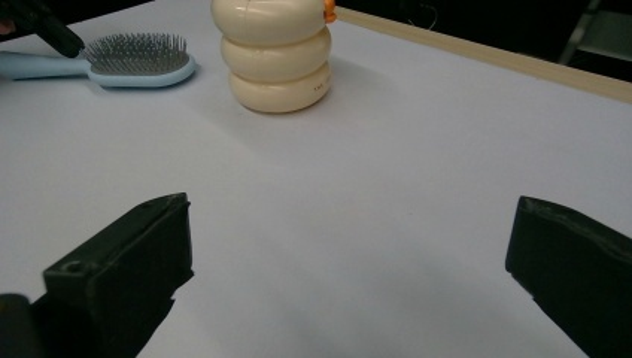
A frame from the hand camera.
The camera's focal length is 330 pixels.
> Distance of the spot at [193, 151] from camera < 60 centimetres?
yes
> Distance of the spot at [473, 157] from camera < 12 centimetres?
no
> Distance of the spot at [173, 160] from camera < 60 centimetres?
yes
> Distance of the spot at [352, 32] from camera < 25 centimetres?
no
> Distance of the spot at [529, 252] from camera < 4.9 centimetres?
no
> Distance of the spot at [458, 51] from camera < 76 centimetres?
yes
